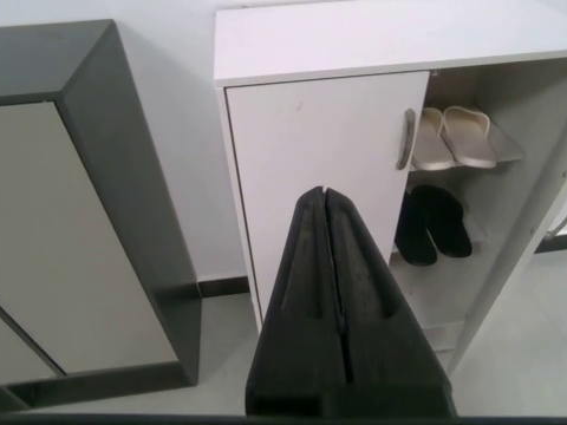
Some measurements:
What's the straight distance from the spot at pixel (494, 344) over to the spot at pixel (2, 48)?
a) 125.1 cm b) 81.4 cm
a)
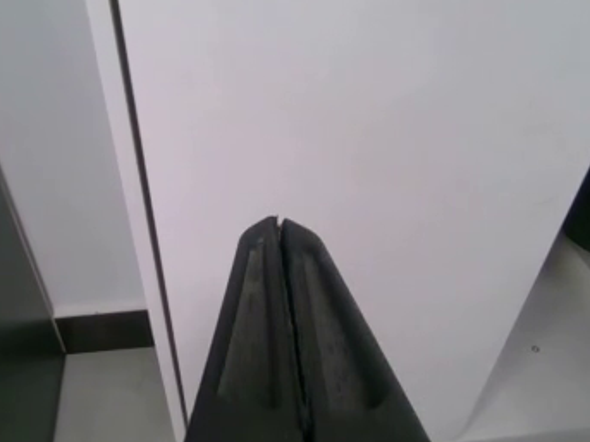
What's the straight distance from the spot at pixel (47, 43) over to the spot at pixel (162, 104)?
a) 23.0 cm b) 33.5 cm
b)
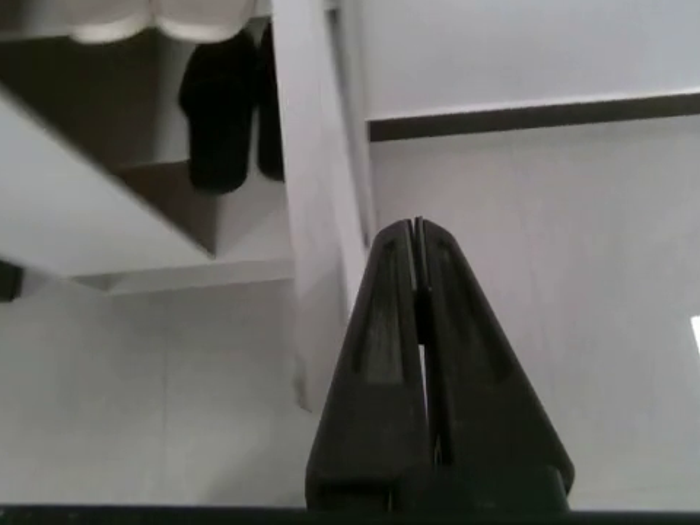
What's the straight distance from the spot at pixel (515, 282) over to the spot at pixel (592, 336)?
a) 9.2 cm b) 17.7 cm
b)
